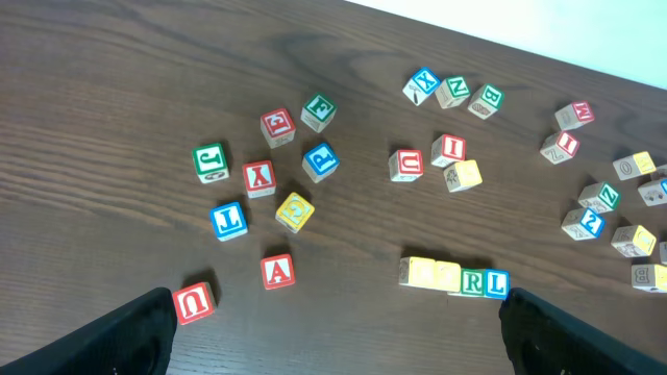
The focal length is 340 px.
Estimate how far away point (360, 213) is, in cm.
40.0
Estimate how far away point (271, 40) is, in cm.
43.5
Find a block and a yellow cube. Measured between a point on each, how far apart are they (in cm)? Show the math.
Block: at (295, 211), depth ≈ 35.4 cm
Yellow cube: at (448, 270), depth ≈ 37.2 cm
Offset in the image plane ≈ 17.9 cm
Depth offset = 37.2 − 35.4 = 1.8 cm
Straight-line distance = √(offset in the image plane² + depth offset²) = √(17.9² + 1.8²) = 18.0 cm
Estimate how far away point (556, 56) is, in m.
0.526
